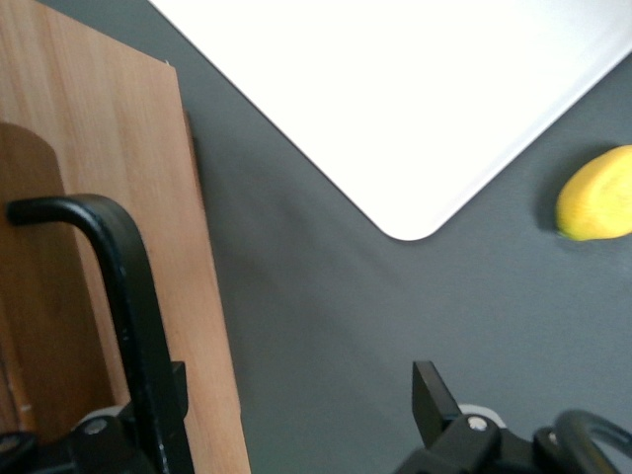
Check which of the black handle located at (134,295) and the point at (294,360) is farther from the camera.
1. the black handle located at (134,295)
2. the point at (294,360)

2

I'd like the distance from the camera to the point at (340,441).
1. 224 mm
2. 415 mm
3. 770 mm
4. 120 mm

2

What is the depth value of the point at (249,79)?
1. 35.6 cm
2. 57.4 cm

1

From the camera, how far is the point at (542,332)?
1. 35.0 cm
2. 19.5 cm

1

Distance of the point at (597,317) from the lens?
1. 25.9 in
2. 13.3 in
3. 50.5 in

2

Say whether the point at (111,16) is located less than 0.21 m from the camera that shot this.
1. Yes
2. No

2

